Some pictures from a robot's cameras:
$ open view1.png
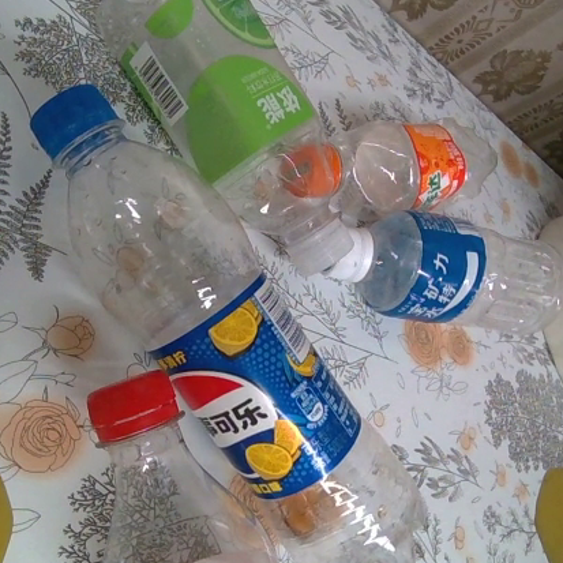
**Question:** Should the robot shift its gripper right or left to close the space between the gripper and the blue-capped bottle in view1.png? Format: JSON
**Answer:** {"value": "left"}

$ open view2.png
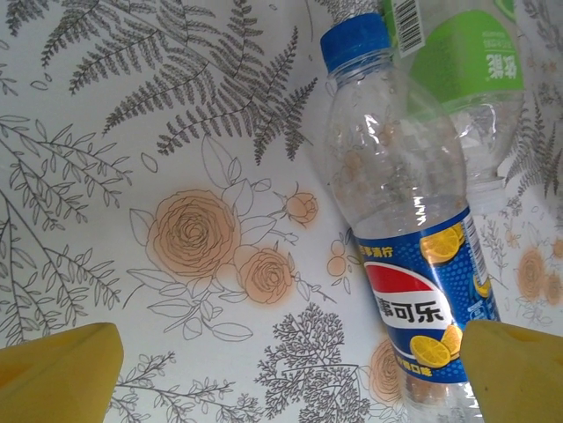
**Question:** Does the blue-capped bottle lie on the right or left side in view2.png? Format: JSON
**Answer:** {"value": "right"}

